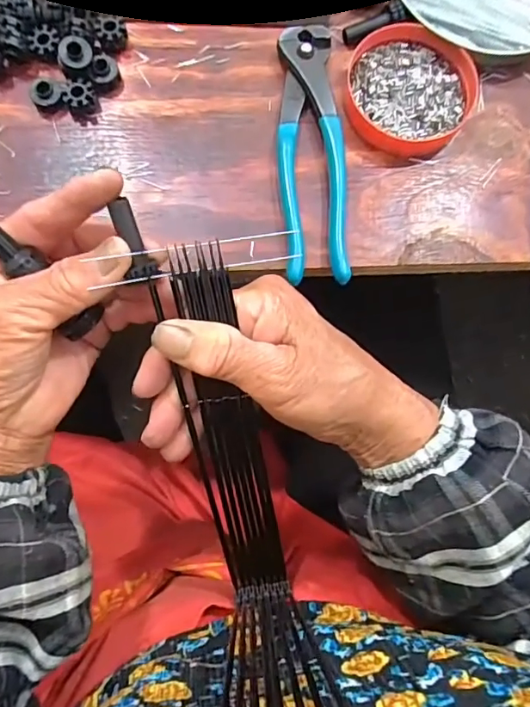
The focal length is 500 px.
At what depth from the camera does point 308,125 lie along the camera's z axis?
0.32 metres

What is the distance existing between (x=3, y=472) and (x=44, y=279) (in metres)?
0.10

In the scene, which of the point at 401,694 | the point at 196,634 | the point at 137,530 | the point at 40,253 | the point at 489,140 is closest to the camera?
the point at 401,694

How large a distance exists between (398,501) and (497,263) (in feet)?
0.52

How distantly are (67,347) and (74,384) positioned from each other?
19 mm

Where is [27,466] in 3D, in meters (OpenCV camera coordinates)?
(-0.116, 0.056, 0.245)

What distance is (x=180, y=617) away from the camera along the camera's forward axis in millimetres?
307

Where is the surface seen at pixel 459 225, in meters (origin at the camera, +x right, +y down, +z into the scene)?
(0.121, -0.079, 0.309)

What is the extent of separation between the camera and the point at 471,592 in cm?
24.7

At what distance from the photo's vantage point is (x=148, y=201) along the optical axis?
0.30m

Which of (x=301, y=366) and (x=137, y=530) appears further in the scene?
(x=137, y=530)

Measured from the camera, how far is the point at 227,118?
1.033ft

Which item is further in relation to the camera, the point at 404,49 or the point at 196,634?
the point at 404,49

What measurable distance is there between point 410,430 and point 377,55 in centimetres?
23.9

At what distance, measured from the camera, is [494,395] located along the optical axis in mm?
1081

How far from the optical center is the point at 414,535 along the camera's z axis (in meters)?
0.25

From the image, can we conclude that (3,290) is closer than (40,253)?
Yes

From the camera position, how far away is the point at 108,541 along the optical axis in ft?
1.44

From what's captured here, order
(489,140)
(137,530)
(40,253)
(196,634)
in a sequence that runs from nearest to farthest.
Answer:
(40,253)
(196,634)
(489,140)
(137,530)

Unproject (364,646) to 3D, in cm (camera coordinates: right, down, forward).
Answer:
(4.7, 13.9, 23.7)

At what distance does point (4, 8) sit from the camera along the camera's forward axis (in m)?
0.30

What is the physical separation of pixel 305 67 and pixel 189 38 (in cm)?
8.0

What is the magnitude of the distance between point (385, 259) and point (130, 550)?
333 mm
